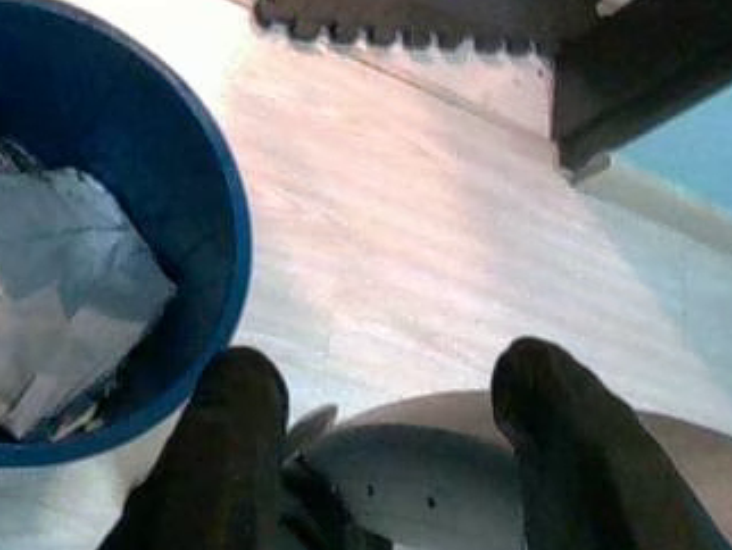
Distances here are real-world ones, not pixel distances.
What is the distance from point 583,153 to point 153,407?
0.686 meters

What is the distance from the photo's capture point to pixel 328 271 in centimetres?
87.6

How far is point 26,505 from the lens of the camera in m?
0.681

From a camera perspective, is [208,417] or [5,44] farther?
[5,44]

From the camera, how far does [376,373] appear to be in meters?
0.869

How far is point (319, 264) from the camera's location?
87.4 cm

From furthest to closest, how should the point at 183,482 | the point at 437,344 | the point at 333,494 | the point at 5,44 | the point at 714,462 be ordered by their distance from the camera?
the point at 437,344 → the point at 5,44 → the point at 333,494 → the point at 714,462 → the point at 183,482

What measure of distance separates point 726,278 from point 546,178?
0.948 ft

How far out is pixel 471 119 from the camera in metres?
1.044

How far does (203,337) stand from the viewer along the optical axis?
0.588 m

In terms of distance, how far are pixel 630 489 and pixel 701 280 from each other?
1.144 metres

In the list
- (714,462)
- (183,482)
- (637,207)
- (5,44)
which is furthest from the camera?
(637,207)

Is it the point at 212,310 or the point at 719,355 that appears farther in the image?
the point at 719,355

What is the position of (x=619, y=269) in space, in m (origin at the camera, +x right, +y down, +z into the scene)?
(0.291, -0.008, 1.086)

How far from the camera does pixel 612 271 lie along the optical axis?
3.536 feet

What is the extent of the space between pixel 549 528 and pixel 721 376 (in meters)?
1.101

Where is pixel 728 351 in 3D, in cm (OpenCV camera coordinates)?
(43.2, 9.0, 113.3)

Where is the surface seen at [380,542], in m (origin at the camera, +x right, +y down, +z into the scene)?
(0.007, 0.132, 0.464)

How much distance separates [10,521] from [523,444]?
0.660 metres

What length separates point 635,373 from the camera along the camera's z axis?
103.6 centimetres

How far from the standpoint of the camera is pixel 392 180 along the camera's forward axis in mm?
953

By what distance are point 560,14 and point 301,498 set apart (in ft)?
2.904

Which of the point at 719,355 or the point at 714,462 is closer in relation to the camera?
the point at 714,462
